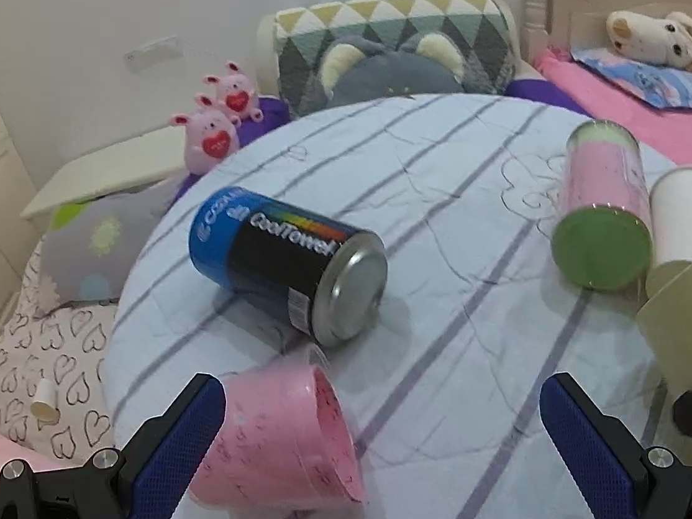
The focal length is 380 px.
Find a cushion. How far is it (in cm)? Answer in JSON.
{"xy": [473, 22], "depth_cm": 88.1}
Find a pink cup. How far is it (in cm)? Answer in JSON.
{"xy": [282, 448], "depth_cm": 11.5}
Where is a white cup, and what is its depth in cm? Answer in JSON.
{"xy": [690, 201], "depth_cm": 18.0}
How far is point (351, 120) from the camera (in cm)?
42.1
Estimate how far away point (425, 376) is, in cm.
18.9
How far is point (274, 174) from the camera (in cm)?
34.8
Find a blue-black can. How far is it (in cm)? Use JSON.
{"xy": [314, 271], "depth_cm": 17.4}
